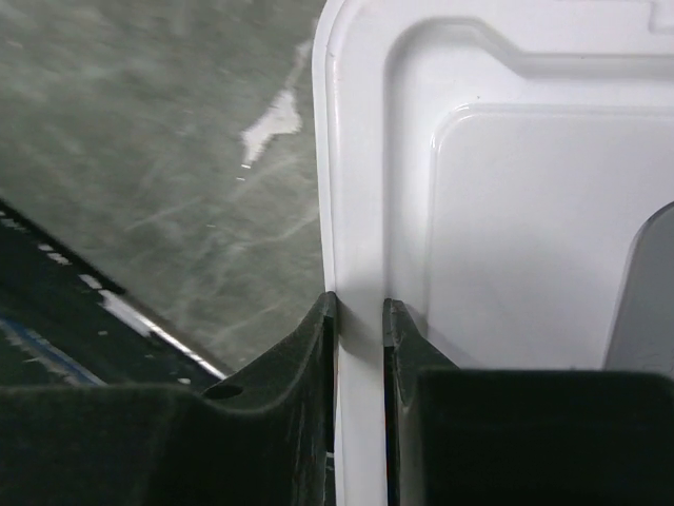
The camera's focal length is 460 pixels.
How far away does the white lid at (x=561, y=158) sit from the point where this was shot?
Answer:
around 126 millimetres
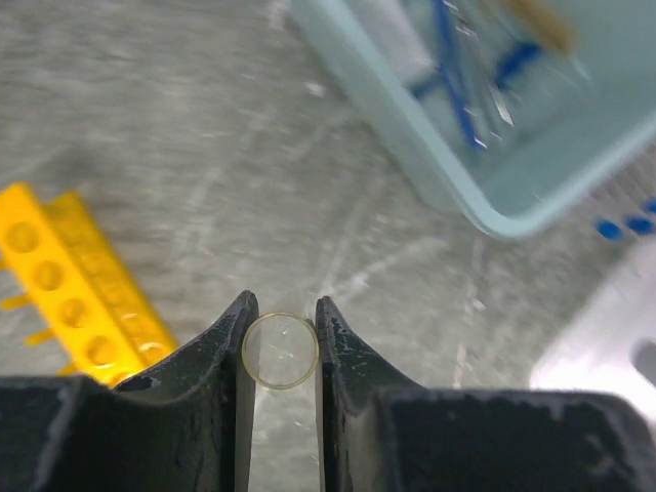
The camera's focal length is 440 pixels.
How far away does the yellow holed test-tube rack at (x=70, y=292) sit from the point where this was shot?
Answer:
around 304 millimetres
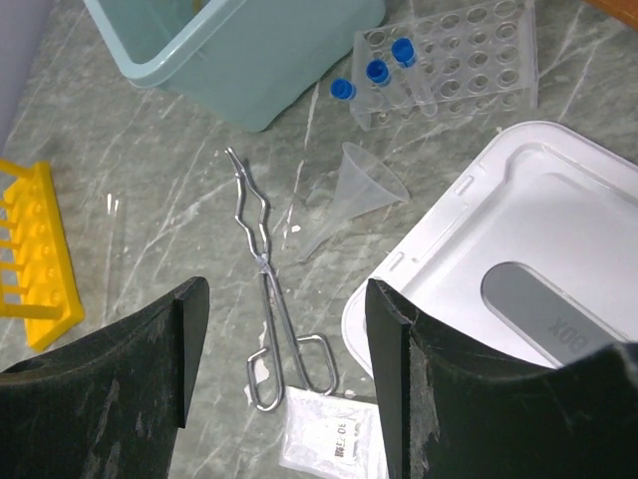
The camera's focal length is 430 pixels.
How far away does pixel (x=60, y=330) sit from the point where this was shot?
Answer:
around 461 millimetres
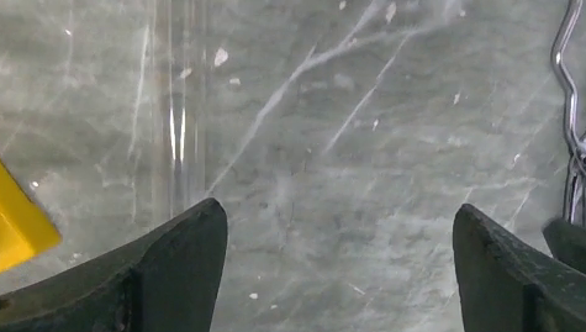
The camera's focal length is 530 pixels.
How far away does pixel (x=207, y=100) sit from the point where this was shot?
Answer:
around 199 millimetres
